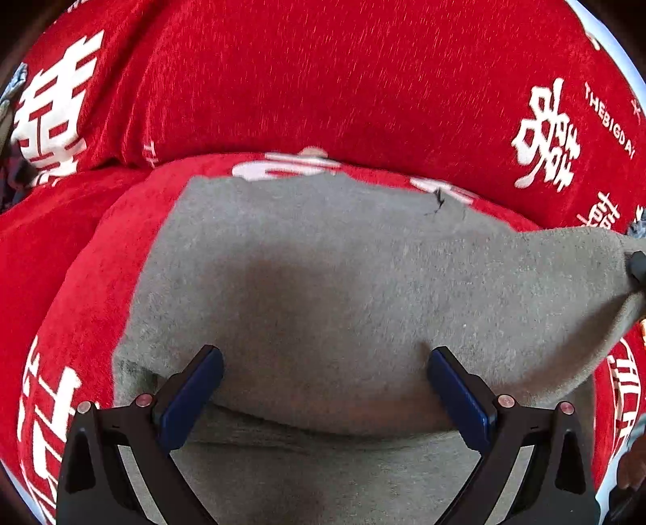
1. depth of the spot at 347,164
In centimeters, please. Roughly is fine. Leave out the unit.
30
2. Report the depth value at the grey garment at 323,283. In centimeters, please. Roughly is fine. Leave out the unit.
16
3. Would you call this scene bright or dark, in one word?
Bright
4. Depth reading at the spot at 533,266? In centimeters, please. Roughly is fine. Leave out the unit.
21
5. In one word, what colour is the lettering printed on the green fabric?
White; the fabric is actually red.
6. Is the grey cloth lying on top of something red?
Yes, on red fabric.
